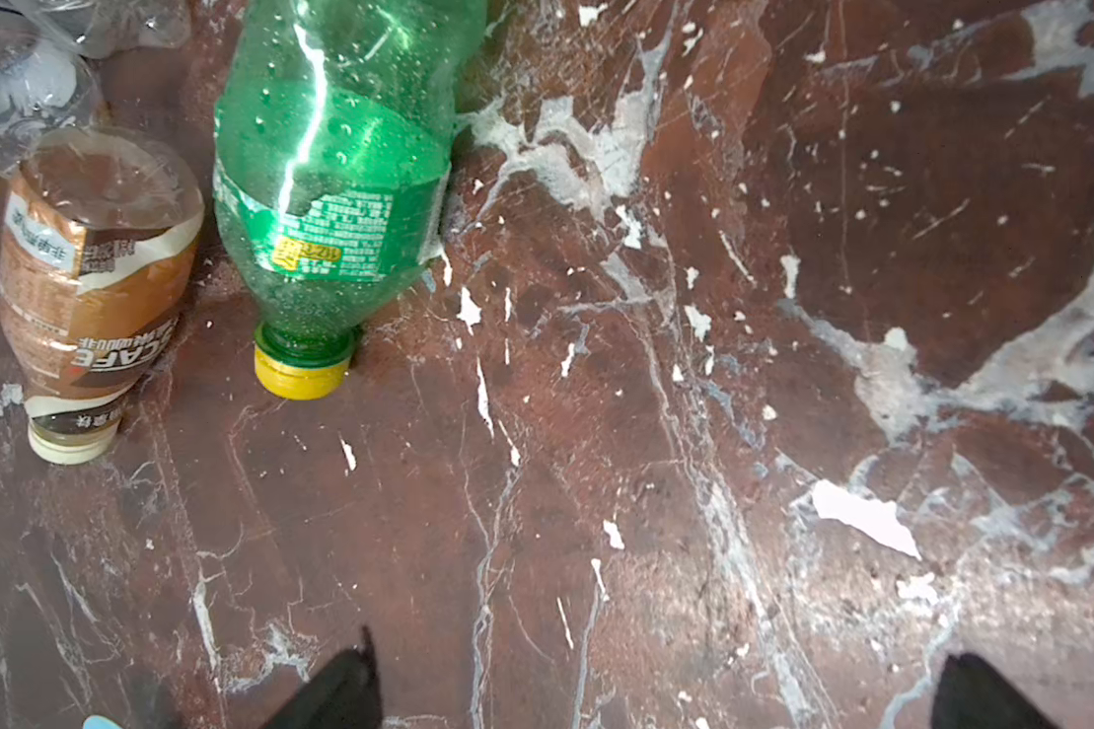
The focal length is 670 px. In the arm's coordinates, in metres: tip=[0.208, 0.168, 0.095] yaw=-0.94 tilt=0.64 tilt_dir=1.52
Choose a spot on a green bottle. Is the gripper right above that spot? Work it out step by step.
Green bottle: pixel (340, 97)
Spot straight below the gripper: (812, 488)
Error right in the picture ≈ -0.103 m
Error up in the picture ≈ 0.091 m
Picture right, in the arm's axes = (cos(yaw), sin(yaw)) = (cos(-0.94), sin(-0.94)) = (0.590, -0.808)
Picture up, in the arm's axes = (-sin(yaw), cos(yaw)) = (0.808, 0.590)
Move = error right × picture right + error up × picture up = -0.103 × (0.590, -0.808) + 0.091 × (0.808, 0.590) = (0.013, 0.137) m
New position = tip + move = (0.208, 0.168) + (0.013, 0.137) = (0.221, 0.305) m
Length of the move = √(0.013² + 0.137²) = 0.138 m
Lined up (within 0.02 m)? 0.138 ≥ 0.02, so no
